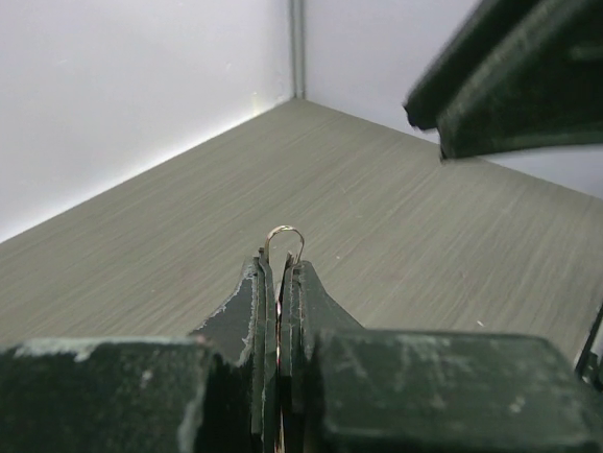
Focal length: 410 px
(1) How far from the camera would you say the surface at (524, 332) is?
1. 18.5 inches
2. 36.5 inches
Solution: 1
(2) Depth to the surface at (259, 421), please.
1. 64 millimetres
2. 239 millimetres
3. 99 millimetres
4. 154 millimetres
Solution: 1
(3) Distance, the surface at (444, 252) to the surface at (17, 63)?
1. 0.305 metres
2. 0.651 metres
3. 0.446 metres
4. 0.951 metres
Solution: 2
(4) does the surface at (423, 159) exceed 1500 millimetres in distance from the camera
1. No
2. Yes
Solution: 1
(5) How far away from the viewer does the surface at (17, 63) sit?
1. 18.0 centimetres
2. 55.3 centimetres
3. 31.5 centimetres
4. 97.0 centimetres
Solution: 2
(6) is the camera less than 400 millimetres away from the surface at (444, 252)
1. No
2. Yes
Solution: 1
